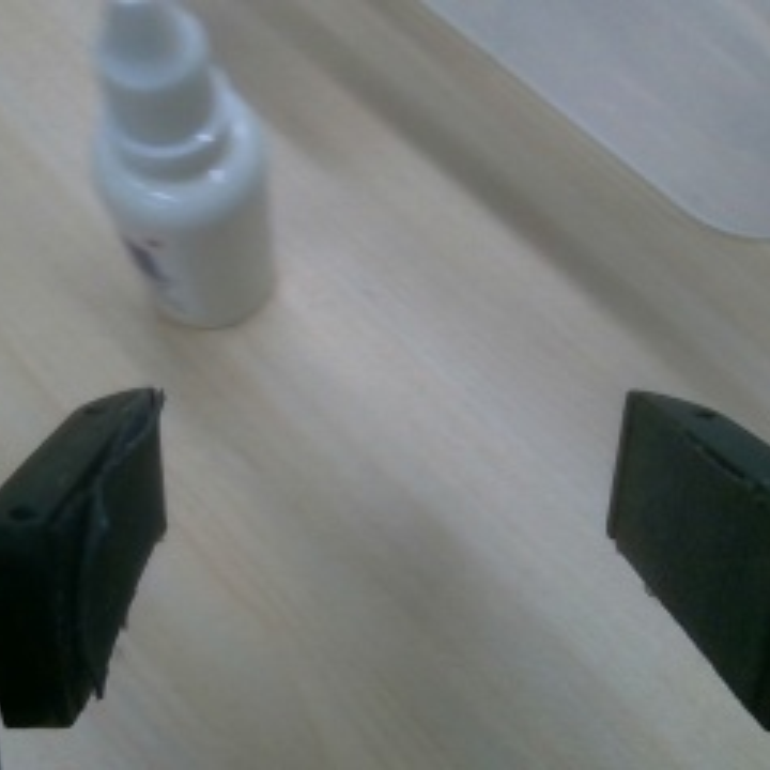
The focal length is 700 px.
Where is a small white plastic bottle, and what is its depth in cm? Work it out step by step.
Pixel: (181, 152)
Edge pixels: (93, 169), (263, 156)
Size in the image = sqrt((263 - 93)**2 + (169 - 156)**2) = 170 px
Physical size ~ 2.9 cm
Distance from the camera = focal length * physical size / size in the image = 700 * 2.9 / 170 = 11.9 cm
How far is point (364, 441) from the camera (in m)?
0.156
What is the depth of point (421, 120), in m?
0.180
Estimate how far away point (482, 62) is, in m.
0.185
